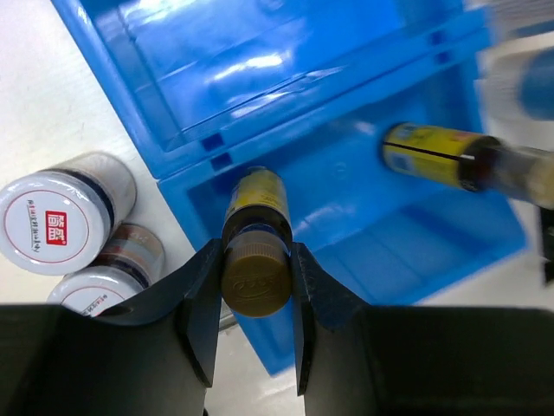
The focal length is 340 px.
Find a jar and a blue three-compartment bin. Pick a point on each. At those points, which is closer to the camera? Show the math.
Jar: at (62, 210), depth ~ 19.1 cm
Blue three-compartment bin: at (220, 87), depth ~ 27.2 cm
Depths: 19.1 < 27.2
Answer: jar
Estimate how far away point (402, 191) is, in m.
0.326
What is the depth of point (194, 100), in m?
0.271
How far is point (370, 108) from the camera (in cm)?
29.8
